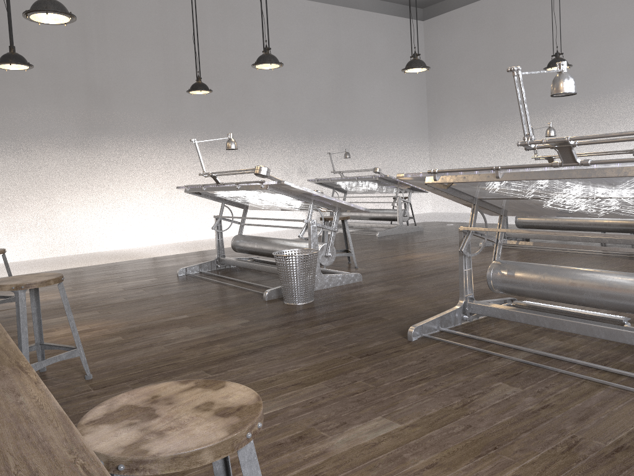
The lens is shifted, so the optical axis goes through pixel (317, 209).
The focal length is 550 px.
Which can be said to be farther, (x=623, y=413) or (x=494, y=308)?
(x=494, y=308)

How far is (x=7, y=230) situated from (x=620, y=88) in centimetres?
977

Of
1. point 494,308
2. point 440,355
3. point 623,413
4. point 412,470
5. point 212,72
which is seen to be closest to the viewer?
point 412,470

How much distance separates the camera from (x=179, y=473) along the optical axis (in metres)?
1.74

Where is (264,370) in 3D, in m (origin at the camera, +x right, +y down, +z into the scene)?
(-0.25, 0.78, 2.64)

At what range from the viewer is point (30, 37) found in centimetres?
774

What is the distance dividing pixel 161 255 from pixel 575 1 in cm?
823

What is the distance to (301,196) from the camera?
4470 mm

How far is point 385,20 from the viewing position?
11.8m

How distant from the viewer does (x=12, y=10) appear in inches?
299

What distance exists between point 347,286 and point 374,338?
1.51m

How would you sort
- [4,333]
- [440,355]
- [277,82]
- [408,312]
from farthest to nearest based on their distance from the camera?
1. [277,82]
2. [408,312]
3. [440,355]
4. [4,333]

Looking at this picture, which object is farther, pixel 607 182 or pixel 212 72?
pixel 212 72

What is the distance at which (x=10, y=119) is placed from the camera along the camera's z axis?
24.9ft

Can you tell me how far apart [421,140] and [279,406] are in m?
10.8

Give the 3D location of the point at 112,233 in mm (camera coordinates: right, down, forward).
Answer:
(-3150, 379, 8439)

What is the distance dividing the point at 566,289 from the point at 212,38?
7.96 metres

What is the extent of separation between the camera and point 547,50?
10155 millimetres

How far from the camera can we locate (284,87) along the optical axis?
10278 millimetres

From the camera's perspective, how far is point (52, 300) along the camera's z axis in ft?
15.3

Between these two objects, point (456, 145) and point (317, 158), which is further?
point (456, 145)

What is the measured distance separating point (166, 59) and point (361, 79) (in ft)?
13.8

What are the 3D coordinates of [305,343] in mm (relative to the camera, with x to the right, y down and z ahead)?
(-64, 746, 3046)
